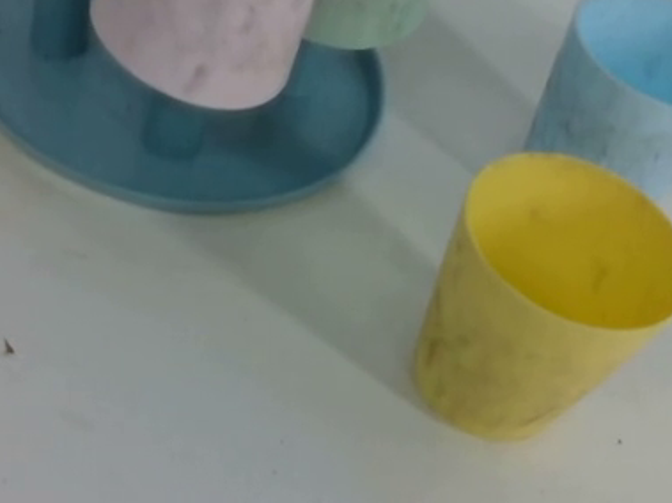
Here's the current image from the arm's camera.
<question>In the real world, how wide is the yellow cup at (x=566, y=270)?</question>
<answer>approx. 6.9 centimetres</answer>
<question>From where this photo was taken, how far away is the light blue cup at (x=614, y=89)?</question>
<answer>approx. 40.3 centimetres</answer>
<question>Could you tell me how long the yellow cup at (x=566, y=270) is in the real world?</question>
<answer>approx. 10.0 centimetres</answer>
